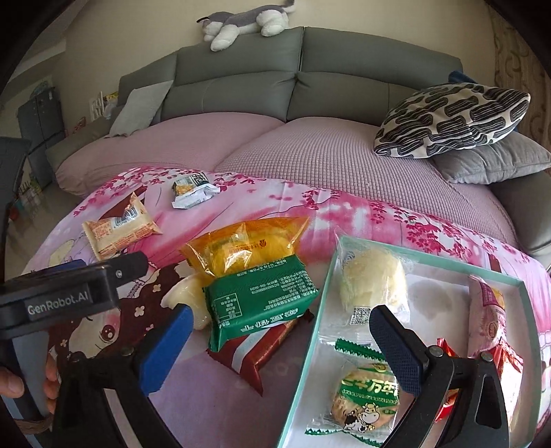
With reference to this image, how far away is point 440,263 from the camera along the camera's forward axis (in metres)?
0.175

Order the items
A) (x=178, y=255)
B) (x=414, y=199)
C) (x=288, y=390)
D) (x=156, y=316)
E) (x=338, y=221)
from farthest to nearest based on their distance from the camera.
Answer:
(x=414, y=199)
(x=338, y=221)
(x=178, y=255)
(x=156, y=316)
(x=288, y=390)

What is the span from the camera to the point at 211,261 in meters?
0.152

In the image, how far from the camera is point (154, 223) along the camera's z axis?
229mm

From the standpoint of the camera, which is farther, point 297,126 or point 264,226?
point 297,126

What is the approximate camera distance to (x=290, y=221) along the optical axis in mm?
175

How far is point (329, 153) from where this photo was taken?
0.393m

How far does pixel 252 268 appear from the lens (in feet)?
0.488

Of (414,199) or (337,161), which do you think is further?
(337,161)

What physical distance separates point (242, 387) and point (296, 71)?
106.4 cm

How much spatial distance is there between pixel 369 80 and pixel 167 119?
3.407 ft

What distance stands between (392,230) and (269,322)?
0.640 feet

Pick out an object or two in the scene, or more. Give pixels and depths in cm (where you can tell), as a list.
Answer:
- teal-rimmed white tray [311, 348]: 12.8 cm
- black-and-white patterned cushion [451, 116]
- pale bun [373, 282]: 13.8 cm
- pale jelly cup [187, 296]: 15.1 cm
- red-striped pack [263, 351]: 12.8 cm
- green cookie packet [364, 403]: 9.8 cm

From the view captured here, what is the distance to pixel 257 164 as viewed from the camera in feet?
1.299

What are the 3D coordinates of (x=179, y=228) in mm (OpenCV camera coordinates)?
(-127, -18, 249)

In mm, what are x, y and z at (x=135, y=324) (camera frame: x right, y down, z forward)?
(-138, 78, 158)

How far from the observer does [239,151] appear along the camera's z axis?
0.452 meters

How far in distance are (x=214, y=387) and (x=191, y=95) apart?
1.180 meters
